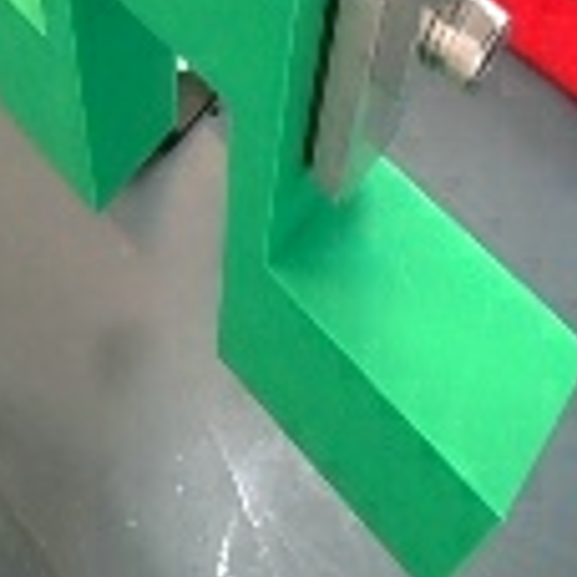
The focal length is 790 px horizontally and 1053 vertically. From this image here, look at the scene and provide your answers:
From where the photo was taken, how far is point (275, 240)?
5.69 inches

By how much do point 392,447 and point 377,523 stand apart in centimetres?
2.8

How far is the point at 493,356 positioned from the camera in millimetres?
146

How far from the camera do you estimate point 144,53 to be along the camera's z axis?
18.1cm

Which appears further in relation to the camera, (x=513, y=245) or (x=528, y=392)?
(x=513, y=245)

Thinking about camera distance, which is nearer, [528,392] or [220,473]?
[528,392]

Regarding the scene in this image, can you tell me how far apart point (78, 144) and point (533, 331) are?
0.340ft

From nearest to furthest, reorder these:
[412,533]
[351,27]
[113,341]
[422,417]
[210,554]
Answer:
[351,27], [422,417], [412,533], [210,554], [113,341]

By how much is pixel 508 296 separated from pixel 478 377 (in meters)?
0.014

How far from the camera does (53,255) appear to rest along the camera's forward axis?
41.3 centimetres

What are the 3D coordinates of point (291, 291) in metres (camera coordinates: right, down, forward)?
(0.000, 0.000, 0.146)

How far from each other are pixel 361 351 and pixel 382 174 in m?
0.029

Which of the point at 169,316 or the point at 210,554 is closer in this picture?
the point at 210,554

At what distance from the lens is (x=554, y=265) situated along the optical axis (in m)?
0.453

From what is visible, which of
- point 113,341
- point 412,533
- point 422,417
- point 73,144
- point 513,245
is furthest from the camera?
point 513,245

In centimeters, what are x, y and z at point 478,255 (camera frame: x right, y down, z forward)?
(3.4, -0.5, 15.3)

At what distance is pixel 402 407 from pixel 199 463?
0.846 feet

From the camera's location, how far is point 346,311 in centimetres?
14.6

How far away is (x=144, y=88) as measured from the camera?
18.9 centimetres

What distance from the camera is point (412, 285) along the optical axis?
0.490 ft

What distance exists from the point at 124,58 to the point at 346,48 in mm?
78

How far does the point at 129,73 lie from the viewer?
0.587 ft

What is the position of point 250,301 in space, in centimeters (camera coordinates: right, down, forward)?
(-0.8, 0.2, 15.9)
